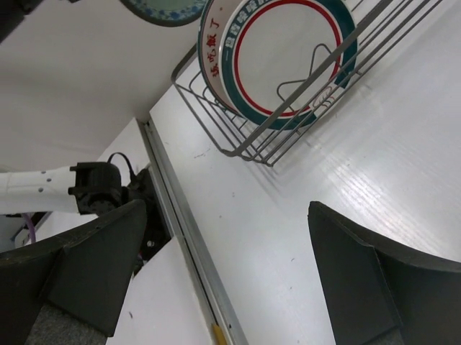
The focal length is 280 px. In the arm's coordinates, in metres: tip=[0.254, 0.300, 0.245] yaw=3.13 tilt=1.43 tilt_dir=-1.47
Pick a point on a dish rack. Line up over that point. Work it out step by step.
Dish rack: pixel (387, 21)
Spot straight below the gripper: (351, 272)
Gap right in the image ≈ 0.118 m
Gap up in the image ≈ 0.326 m
Image right, in the arm's axes = (cos(yaw), sin(yaw)) = (cos(3.13), sin(3.13)) = (-1.000, 0.012)
Image up, in the arm's axes = (-sin(yaw), cos(yaw)) = (-0.012, -1.000)
Move = gap right * image right + gap up * image up = 0.118 * (-1.000, 0.012) + 0.326 * (-0.012, -1.000) = (-0.122, -0.325) m
Goal = tip + move = (0.254, 0.300) + (-0.122, -0.325) = (0.132, -0.025) m
Length of the move = sqrt((-0.122)^2 + (-0.325)^2) = 0.347 m
Already lined up (within 0.02 m)? 0.347 >= 0.02, so no
